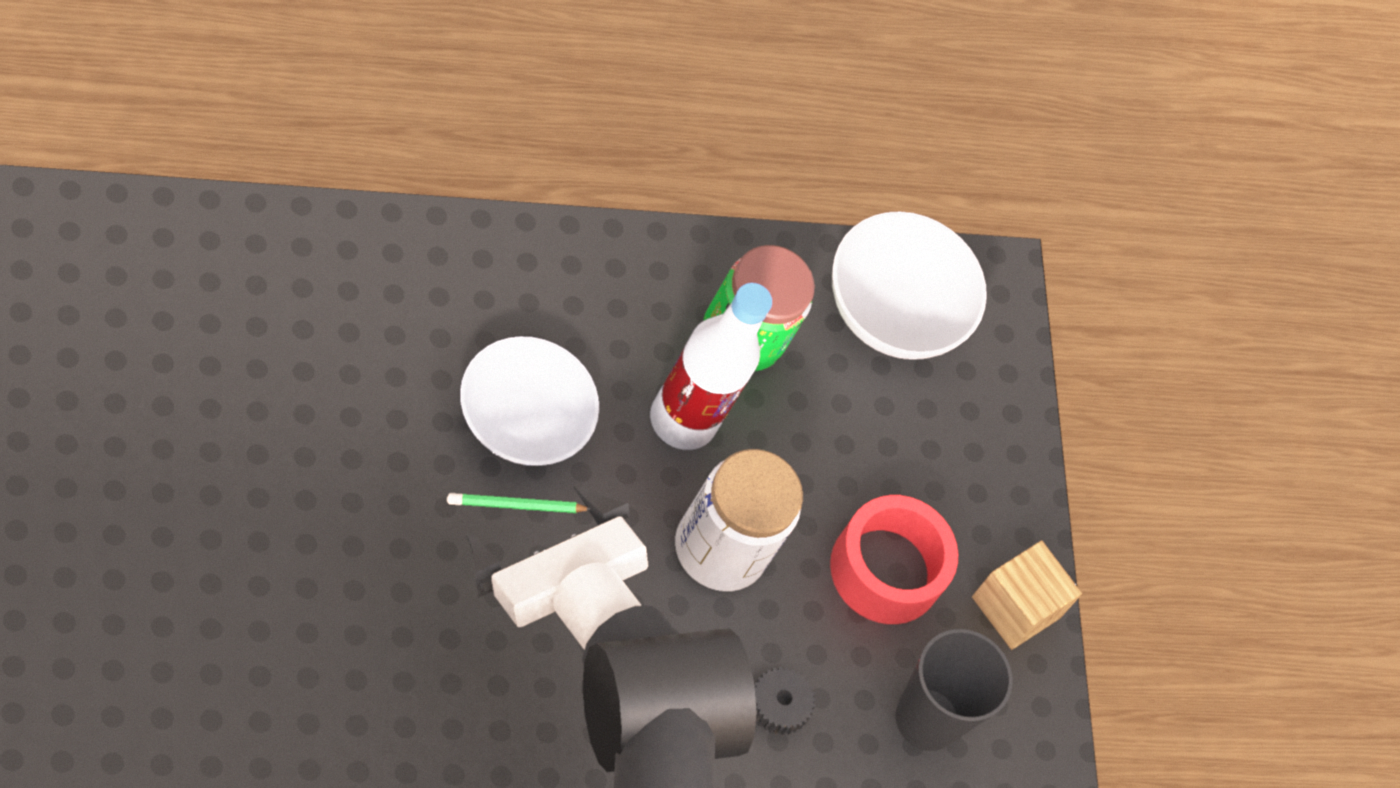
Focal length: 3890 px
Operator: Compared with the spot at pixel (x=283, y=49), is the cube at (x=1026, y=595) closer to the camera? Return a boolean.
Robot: true
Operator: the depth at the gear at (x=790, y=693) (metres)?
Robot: 3.26 m
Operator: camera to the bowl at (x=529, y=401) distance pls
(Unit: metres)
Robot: 3.33 m
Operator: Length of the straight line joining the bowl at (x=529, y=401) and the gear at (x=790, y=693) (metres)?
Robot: 0.34 m
